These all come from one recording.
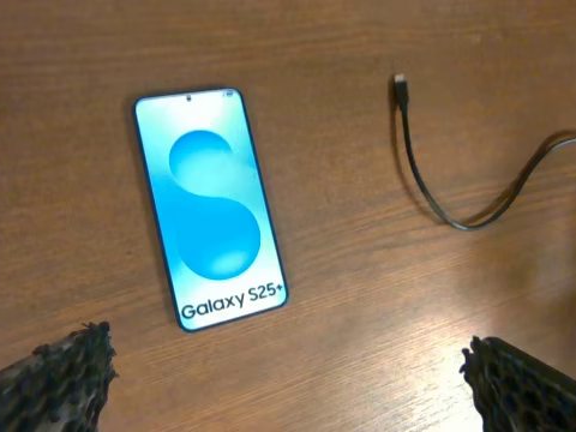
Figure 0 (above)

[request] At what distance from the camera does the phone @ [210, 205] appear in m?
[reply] 0.268
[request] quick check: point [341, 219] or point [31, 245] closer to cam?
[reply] point [31, 245]
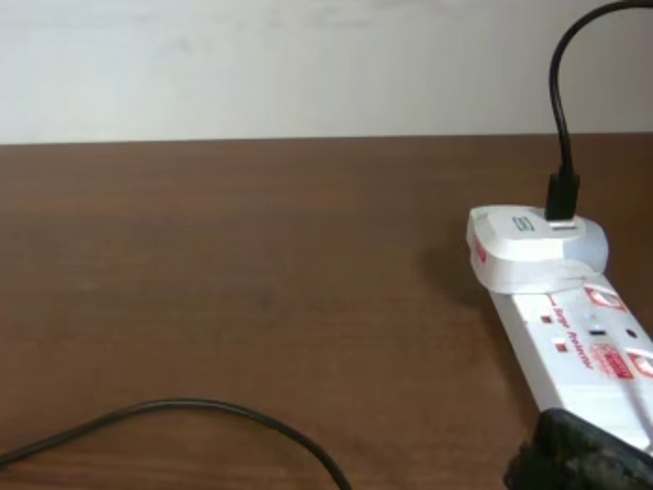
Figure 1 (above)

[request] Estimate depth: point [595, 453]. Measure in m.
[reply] 0.084
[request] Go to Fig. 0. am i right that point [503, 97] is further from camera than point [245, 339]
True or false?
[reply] true
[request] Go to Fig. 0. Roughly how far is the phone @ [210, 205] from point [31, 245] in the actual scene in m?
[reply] 0.111
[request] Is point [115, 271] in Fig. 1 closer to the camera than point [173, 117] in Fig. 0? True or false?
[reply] false
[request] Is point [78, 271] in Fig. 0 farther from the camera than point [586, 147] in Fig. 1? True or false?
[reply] false
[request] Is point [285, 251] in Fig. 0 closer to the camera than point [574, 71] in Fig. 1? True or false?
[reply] true
